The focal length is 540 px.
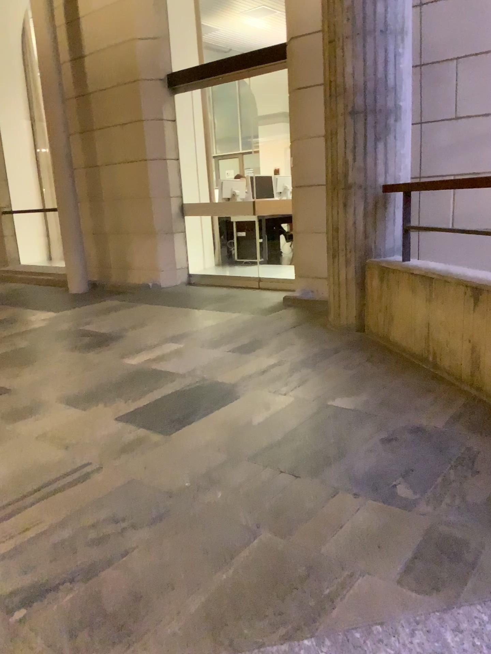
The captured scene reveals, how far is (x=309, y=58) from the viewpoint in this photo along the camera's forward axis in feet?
13.9

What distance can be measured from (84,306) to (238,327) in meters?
1.77

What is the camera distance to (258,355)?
10.5 feet

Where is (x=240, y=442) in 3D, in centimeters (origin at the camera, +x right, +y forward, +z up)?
(-2, 209, -47)

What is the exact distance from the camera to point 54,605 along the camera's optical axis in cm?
129

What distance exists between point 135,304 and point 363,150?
2515mm

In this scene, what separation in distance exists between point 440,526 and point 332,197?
2440mm

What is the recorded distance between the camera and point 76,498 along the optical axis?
5.73 ft

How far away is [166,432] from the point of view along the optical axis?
2.22 meters

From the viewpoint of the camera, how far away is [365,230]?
11.1 ft

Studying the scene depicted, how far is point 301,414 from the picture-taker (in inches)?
91.5

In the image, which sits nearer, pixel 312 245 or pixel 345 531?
pixel 345 531

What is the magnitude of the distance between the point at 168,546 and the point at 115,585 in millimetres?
180

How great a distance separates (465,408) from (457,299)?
0.54m

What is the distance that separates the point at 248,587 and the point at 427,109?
12.0ft

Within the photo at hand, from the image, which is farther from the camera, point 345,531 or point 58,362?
point 58,362

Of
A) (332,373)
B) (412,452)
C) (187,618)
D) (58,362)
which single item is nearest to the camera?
(187,618)

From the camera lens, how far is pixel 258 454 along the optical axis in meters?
1.98

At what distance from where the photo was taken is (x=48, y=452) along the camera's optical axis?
2092 mm

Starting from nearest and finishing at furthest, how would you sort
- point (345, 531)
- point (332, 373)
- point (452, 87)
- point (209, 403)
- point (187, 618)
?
point (187, 618)
point (345, 531)
point (209, 403)
point (332, 373)
point (452, 87)

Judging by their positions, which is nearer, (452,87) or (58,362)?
(58,362)

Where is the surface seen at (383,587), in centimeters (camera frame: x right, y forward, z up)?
(33, 128, -63)

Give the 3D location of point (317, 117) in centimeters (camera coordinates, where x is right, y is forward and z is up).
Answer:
(57, 423, 157)
